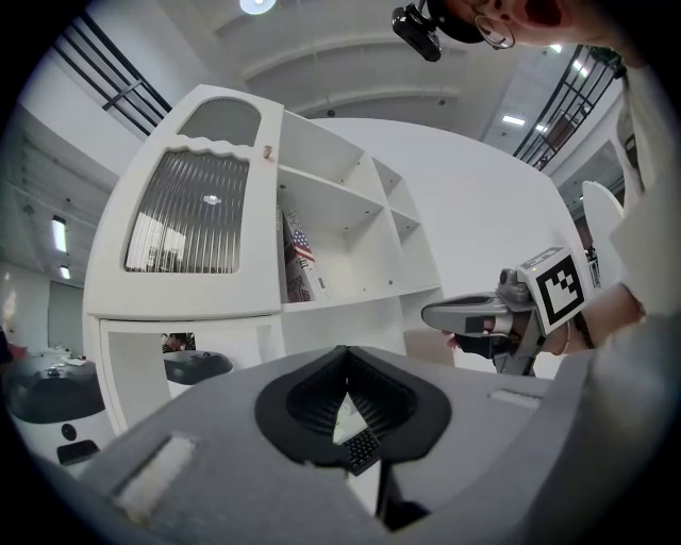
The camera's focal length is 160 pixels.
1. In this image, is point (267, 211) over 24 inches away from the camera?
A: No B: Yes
A
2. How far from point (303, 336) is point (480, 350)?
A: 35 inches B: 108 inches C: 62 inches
A
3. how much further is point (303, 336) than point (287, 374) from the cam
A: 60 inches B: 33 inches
B
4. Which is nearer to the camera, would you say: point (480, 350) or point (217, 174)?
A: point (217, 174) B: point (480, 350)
B
